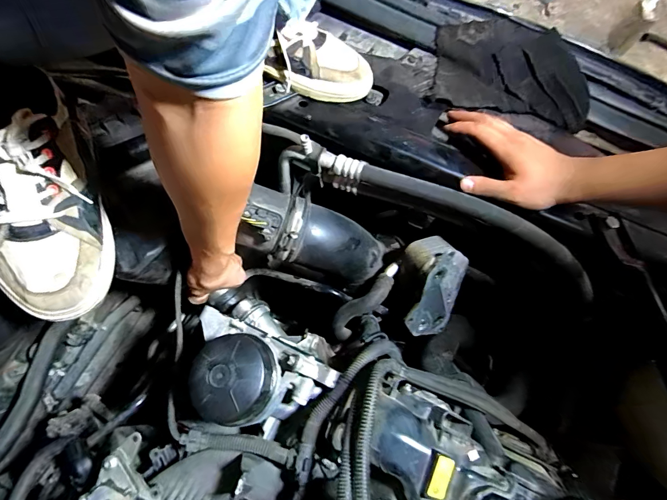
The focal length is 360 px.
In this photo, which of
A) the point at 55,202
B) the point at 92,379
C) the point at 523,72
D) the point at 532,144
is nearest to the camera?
the point at 55,202

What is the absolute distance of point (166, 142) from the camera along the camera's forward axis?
0.24m

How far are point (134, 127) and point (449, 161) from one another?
0.42 metres

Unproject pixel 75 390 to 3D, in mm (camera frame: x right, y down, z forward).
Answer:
(-462, 252, 640)

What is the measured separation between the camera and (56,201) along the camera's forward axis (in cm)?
34.6

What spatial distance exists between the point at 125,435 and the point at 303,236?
0.34 m

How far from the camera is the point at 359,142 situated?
496 millimetres

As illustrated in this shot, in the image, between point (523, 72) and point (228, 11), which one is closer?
point (228, 11)

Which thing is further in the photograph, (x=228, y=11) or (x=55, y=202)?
(x=55, y=202)

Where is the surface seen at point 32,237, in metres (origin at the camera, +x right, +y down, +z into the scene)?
(-0.289, -0.012, 0.342)

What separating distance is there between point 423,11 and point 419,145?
0.935 feet

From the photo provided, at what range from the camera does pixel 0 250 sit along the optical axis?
34.7cm

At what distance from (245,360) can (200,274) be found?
125 mm

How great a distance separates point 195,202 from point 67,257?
0.17 m

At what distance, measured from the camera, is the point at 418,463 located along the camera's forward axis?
33.6 centimetres

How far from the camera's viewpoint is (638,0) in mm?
1543

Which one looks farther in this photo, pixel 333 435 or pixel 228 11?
pixel 333 435

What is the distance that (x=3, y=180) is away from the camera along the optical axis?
32.1 centimetres

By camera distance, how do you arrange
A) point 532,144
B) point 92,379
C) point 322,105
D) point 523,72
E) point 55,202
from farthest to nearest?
point 92,379
point 523,72
point 322,105
point 532,144
point 55,202

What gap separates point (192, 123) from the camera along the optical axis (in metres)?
0.22

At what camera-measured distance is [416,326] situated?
20.63 inches

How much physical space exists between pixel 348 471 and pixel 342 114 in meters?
0.44

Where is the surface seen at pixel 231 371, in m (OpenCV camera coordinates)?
(-0.101, 0.120, 0.352)
